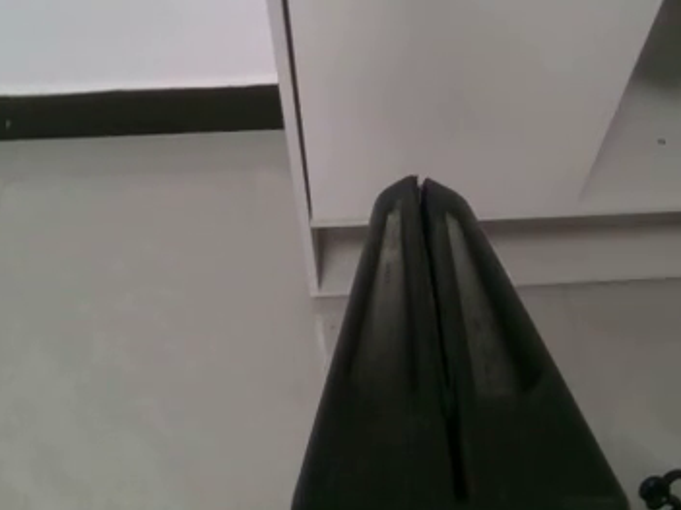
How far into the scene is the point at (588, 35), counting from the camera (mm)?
approx. 346 mm
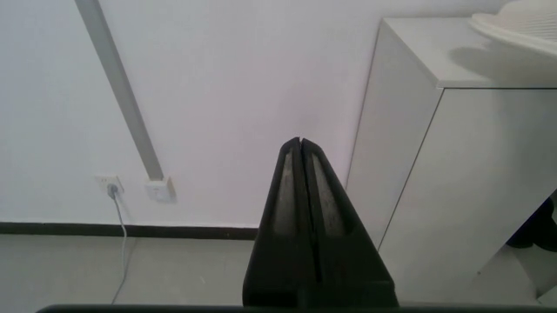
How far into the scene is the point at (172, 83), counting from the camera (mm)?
approx. 543 mm
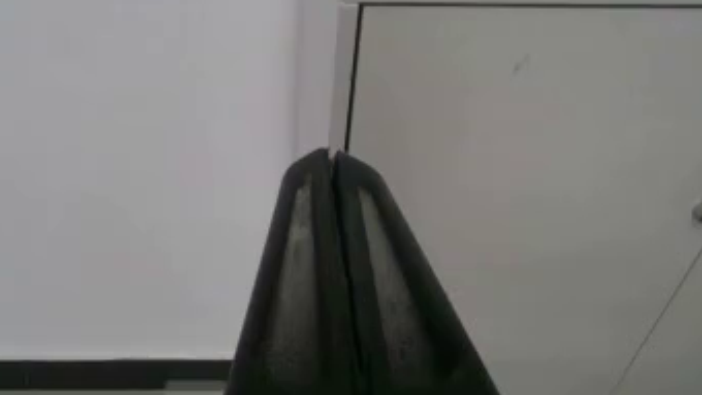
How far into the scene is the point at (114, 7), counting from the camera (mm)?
approx. 500 mm
